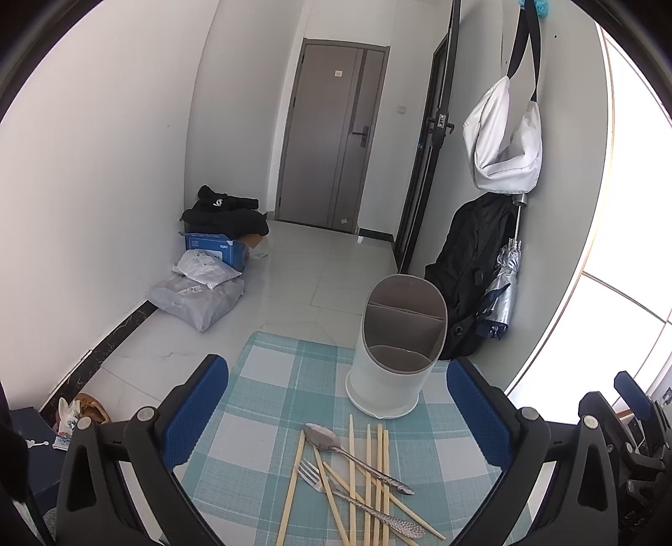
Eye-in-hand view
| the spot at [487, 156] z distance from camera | 42.6 cm |
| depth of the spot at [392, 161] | 218.1 cm |
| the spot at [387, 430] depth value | 30.7 cm |
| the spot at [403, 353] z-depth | 30.1 cm |
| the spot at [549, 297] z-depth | 36.7 cm |
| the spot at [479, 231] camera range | 48.4 cm |
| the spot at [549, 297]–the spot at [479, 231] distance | 20.5 cm |
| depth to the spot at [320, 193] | 242.4 cm |
